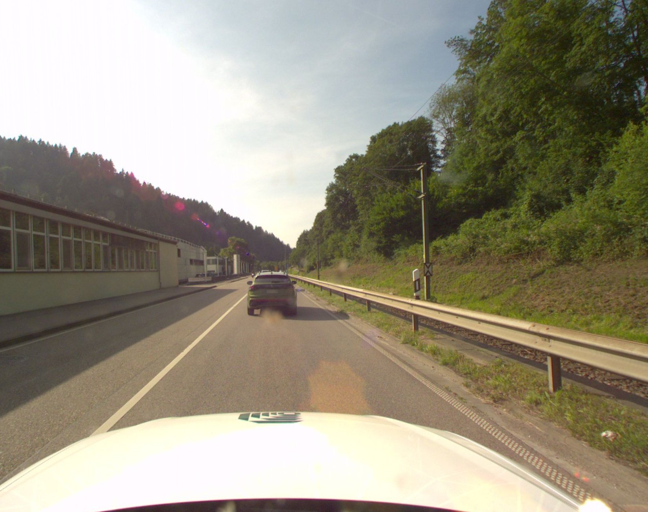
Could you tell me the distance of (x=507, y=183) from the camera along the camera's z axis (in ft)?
145

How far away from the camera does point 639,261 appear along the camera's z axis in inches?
651

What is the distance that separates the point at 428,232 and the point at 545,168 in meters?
14.0

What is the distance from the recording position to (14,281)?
38.8 ft

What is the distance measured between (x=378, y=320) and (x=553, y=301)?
988 cm

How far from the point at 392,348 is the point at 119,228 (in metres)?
19.5

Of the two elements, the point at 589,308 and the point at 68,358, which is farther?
the point at 589,308

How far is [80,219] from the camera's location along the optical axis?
650 inches

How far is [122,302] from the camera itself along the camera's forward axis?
16439 millimetres

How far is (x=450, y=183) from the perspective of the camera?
4806cm

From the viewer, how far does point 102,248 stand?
18798 millimetres

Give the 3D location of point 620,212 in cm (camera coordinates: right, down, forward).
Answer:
(1249, -179, 1878)

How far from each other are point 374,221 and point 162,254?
2654 centimetres

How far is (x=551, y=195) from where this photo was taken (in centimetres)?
3054

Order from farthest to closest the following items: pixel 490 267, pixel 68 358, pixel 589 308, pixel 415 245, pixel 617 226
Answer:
pixel 415 245 > pixel 490 267 > pixel 617 226 > pixel 589 308 > pixel 68 358

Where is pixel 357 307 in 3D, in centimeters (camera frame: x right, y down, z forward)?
(106, 179, 1351)

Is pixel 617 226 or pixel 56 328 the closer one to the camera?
pixel 56 328

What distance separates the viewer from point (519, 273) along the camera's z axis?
22662mm

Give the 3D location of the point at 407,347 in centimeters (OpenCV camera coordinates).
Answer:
(150, 170, 745)

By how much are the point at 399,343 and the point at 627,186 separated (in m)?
14.1

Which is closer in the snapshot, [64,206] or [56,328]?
[56,328]

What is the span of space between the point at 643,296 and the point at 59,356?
16.5 m

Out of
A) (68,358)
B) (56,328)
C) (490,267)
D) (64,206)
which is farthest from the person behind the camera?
(490,267)
